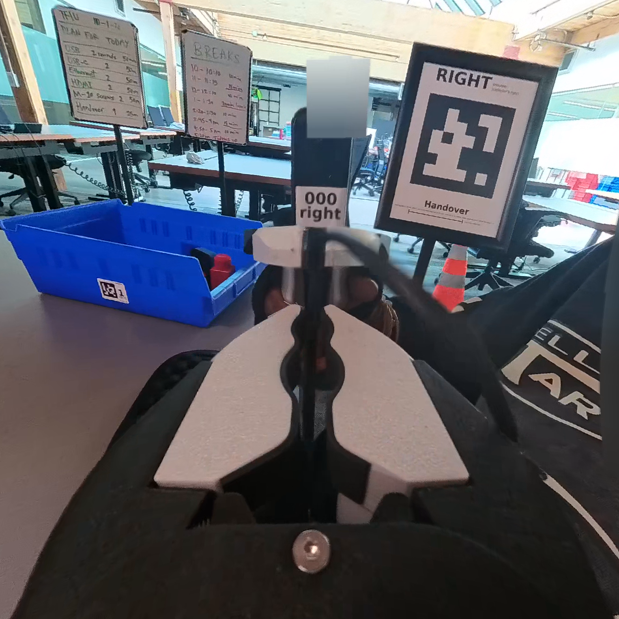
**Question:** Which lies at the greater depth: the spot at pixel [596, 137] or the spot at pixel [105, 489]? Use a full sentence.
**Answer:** Ranking the spot at pixel [596, 137] and the spot at pixel [105, 489] by depth, the farther comes out as the spot at pixel [596, 137].

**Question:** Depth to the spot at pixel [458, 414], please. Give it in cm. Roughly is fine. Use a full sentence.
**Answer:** Looking through the camera, the spot at pixel [458, 414] is about 7cm away.

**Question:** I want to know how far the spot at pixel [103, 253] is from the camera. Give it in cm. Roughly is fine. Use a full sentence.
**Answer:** The distance from the camera to the spot at pixel [103, 253] is 40cm.

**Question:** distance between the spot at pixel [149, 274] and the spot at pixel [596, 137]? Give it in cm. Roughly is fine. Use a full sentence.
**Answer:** The distance from the spot at pixel [149, 274] to the spot at pixel [596, 137] is 631cm.

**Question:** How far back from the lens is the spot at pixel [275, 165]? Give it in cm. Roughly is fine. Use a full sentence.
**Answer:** By my estimate, the spot at pixel [275, 165] is 217cm from the camera.

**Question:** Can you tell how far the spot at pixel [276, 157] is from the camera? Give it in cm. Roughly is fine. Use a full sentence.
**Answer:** The distance between the camera and the spot at pixel [276, 157] comes out to 276cm.

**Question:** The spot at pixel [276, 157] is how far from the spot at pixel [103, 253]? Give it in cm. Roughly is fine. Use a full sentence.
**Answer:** A straight line from the spot at pixel [103, 253] to the spot at pixel [276, 157] would be 263cm long.

